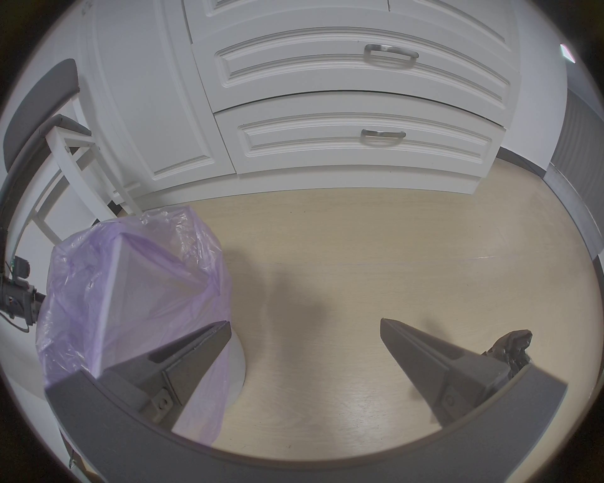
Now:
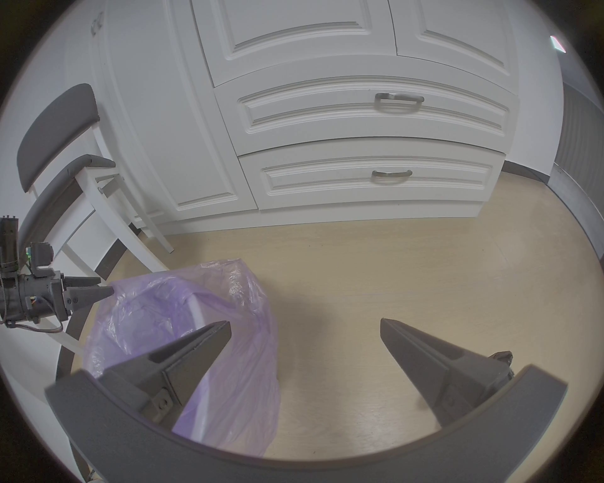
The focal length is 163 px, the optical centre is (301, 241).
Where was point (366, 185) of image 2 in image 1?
[354, 146]
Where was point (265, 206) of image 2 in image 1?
[244, 170]
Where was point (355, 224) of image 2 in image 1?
[342, 192]
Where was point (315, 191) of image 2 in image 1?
[298, 151]
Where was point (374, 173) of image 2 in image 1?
[363, 131]
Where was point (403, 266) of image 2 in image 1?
[394, 235]
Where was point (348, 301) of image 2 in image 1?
[331, 271]
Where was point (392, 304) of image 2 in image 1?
[381, 276]
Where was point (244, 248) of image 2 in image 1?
[220, 216]
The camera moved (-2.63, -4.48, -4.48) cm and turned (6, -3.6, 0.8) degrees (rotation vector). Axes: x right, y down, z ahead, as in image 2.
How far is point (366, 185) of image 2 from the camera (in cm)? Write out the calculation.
Match in image 1: (354, 146)
Lens distortion: too large to triangulate
Estimated depth ≈ 41.8 cm
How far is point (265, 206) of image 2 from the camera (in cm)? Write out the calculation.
Match in image 1: (244, 170)
Lens distortion: too large to triangulate
Estimated depth ≈ 50.4 cm
